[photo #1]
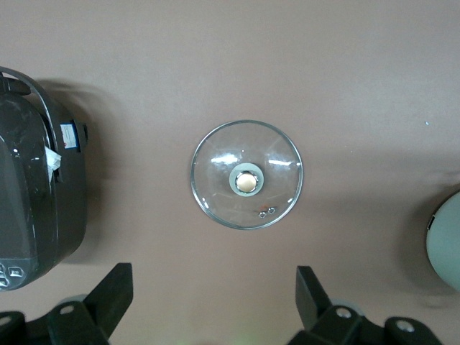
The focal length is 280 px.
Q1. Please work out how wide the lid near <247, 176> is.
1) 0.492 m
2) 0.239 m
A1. 2

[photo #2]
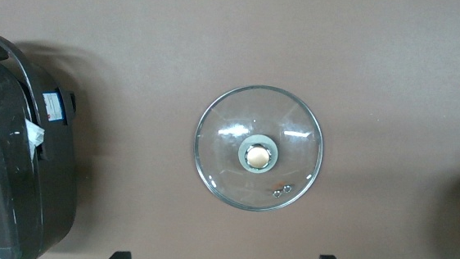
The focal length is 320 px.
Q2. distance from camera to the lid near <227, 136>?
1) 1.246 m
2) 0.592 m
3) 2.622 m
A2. 2

